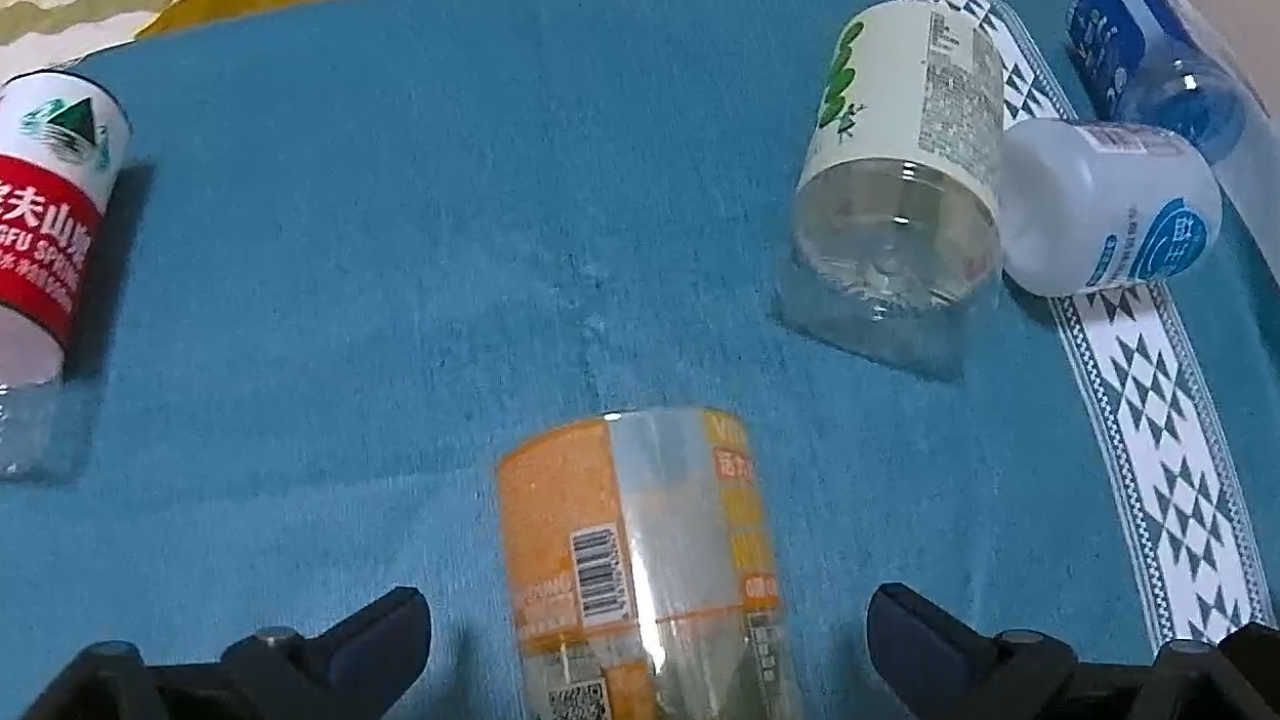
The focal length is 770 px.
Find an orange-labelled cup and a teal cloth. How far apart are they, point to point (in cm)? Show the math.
Orange-labelled cup: pixel (655, 613), depth ≈ 13.4 cm
Teal cloth: pixel (419, 245), depth ≈ 22.4 cm
Difference across the image ≈ 11.4 cm
Depth difference = 22.4 − 13.4 = 9.0 cm
Distance = √(difference across the image² + depth difference²) = √(11.4² + 9.0²) = 14.5 cm
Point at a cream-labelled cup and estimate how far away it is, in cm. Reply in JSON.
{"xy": [901, 205], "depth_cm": 18.9}
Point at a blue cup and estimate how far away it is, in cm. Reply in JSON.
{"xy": [1144, 51], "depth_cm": 24.4}
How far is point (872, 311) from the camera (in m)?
0.221
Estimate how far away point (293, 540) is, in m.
0.189
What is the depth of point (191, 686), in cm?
8.3
